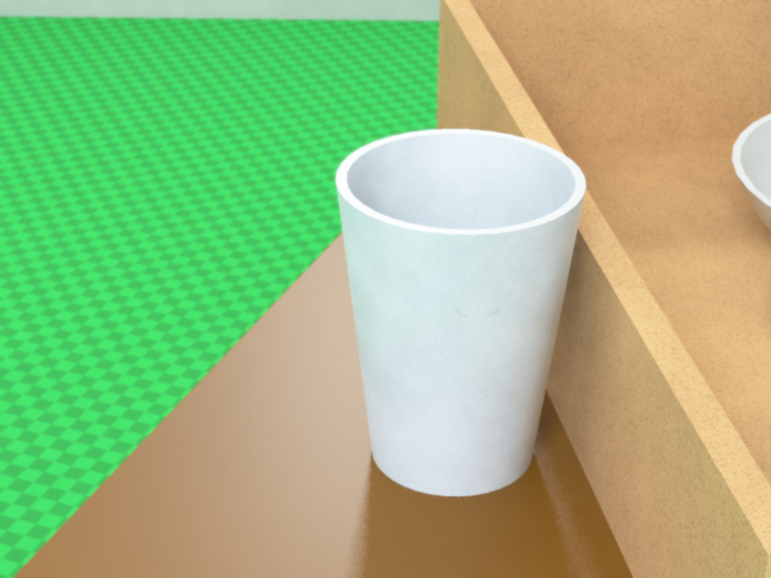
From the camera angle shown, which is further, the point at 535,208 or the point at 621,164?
the point at 621,164

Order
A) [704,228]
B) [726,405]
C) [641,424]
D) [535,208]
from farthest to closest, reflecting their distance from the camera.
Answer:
1. [704,228]
2. [726,405]
3. [535,208]
4. [641,424]

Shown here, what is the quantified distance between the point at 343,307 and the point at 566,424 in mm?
114

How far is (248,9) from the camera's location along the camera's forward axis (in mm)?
3038

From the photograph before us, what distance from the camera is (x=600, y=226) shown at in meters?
0.548

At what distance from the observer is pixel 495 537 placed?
52.9cm

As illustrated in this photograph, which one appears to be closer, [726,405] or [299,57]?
[726,405]

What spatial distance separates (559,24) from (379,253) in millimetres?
277

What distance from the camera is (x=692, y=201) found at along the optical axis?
2.401 ft

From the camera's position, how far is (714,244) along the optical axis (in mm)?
697

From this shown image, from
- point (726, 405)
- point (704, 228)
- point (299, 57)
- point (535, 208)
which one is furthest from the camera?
point (299, 57)

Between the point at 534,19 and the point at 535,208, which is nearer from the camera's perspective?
the point at 535,208

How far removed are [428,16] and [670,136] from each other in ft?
7.525

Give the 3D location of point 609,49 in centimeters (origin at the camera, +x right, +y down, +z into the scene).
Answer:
(9.8, -10.5, 76.1)

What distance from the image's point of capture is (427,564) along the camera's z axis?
0.517 m

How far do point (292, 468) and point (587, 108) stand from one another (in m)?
0.280

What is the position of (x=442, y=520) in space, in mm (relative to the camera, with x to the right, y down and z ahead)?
(18, 72, 536)

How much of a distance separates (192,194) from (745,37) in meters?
1.700

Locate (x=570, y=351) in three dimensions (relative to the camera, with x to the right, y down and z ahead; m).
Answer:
(0.060, 0.020, 0.568)

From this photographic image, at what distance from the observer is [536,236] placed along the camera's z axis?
49.9cm

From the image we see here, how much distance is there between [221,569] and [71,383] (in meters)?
1.488

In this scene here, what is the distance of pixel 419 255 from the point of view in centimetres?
49.8

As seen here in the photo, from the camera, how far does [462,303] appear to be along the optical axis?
0.505 m
